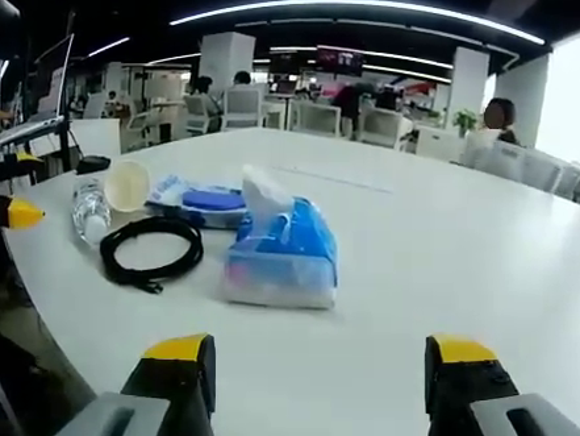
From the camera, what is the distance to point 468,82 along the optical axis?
428.5cm

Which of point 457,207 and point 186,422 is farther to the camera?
point 457,207

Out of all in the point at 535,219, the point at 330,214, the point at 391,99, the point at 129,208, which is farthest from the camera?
the point at 391,99

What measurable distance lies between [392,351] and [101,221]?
355 mm

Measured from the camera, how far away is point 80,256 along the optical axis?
272 millimetres

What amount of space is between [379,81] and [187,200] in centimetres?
564.7

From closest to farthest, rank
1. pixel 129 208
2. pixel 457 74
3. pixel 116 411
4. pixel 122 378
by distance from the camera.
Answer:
pixel 116 411 < pixel 122 378 < pixel 129 208 < pixel 457 74

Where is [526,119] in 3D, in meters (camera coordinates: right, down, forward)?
(4.056, -1.738, 3.292)

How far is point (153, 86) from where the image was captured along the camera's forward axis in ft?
15.566

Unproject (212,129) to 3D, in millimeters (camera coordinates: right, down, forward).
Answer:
(-1079, -1204, 3595)

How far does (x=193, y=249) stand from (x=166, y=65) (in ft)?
20.138

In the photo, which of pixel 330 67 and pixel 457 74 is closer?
pixel 330 67

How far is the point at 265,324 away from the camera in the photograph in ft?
0.727

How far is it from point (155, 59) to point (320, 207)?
614.3 centimetres

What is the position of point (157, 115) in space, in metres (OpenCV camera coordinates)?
(-2.335, -1.763, 4.214)

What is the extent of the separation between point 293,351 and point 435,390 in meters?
0.141

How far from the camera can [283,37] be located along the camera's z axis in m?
4.866

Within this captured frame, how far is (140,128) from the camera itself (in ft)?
13.196

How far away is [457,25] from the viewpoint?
136.06 inches

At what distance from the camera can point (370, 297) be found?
0.859 feet

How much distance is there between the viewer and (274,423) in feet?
0.460

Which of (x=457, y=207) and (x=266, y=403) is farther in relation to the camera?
(x=457, y=207)

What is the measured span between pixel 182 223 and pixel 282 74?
4.506m
